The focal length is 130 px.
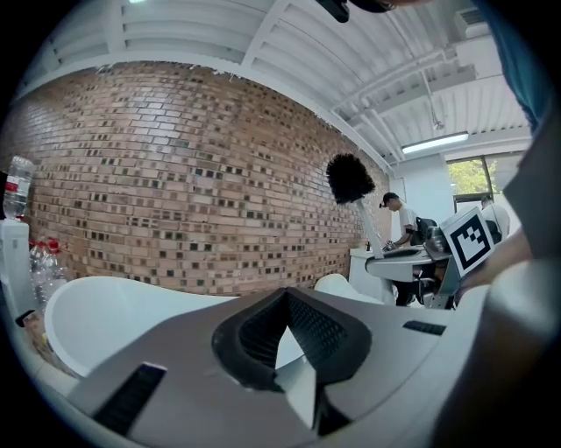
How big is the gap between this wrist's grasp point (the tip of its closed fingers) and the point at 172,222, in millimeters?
893

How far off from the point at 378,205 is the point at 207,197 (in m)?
2.625

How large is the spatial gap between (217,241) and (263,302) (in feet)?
2.801

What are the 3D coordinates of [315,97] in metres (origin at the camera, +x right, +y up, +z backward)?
(0.469, 1.718, -1.452)

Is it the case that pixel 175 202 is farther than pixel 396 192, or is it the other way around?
pixel 396 192

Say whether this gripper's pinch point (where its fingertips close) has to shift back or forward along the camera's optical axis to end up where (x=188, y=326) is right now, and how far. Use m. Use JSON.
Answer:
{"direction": "back", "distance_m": 0.061}

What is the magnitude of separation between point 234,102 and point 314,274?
68.87 inches

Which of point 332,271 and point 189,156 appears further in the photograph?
point 332,271

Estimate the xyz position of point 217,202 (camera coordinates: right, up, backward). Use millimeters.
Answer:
(-427, 112, -837)

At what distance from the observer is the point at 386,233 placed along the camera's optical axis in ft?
7.670

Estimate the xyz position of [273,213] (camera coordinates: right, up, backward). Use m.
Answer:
(-0.062, 0.042, -1.049)

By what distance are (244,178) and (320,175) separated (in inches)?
31.66

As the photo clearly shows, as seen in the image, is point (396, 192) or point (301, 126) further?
point (396, 192)

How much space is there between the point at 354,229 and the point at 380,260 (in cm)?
167.5

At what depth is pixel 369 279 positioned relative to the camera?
1.323 meters

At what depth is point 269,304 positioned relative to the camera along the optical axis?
0.084 meters

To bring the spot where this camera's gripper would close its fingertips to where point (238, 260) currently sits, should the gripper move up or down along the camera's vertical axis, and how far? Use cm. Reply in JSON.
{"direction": "down", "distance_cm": 23.9}

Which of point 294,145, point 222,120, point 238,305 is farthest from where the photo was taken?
point 294,145

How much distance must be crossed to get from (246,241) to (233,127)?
888mm

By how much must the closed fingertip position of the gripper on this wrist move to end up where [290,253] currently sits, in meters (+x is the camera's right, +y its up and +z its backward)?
(0.068, -0.240, -1.007)

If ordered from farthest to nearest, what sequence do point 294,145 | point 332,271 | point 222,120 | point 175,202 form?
point 332,271 → point 294,145 → point 222,120 → point 175,202

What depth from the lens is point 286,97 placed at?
3.781 ft

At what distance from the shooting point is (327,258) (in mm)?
1357

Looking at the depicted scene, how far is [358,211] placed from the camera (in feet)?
5.627

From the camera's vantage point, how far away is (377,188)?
2150 mm

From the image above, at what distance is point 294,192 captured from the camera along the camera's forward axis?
1.156 m

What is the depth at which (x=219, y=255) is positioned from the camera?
32.63 inches
